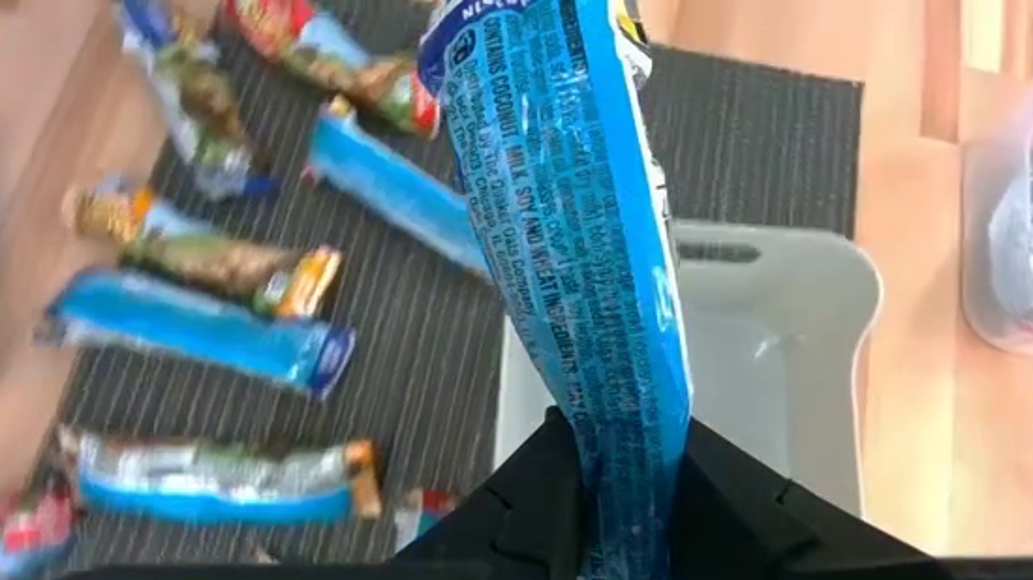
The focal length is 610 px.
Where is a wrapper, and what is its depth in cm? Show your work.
Location: (271, 278)
Endpoints: (66, 203), (325, 291)
Span in pixels = √((325 - 66)² + (291 - 203)²) = 274 px
Real span ≈ 13.0 cm
Distance from the camera = focal length · real span / span in pixels = 610 · 13.0 / 274 = 28.9 cm
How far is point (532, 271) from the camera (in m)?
0.083
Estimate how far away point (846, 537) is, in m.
0.063
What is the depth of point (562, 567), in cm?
6.8
